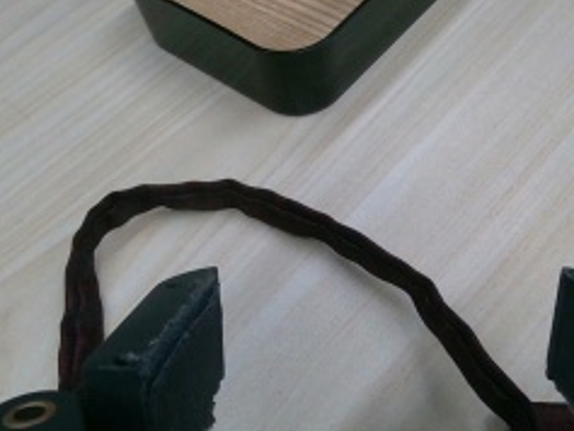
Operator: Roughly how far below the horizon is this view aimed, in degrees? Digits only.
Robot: 57
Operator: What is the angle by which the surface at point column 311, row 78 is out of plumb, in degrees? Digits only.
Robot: 3
